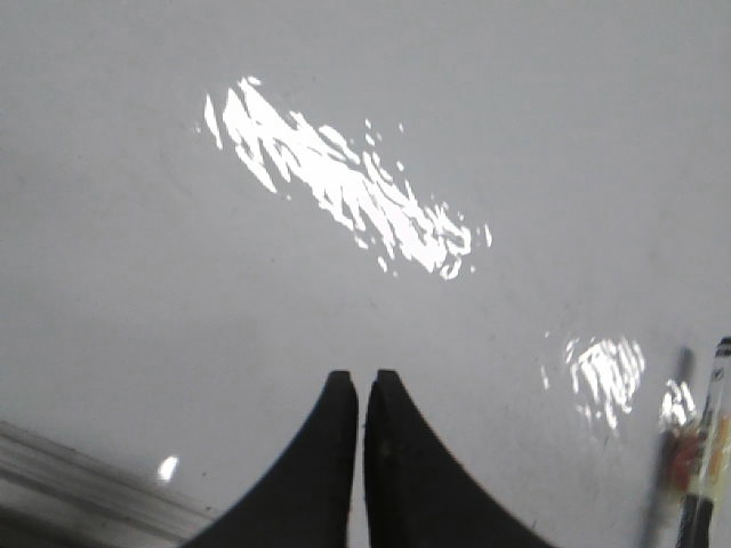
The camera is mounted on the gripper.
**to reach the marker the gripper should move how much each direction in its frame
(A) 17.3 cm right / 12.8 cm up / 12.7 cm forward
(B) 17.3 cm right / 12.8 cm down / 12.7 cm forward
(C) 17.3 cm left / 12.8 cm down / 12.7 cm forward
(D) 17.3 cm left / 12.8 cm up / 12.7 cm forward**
B

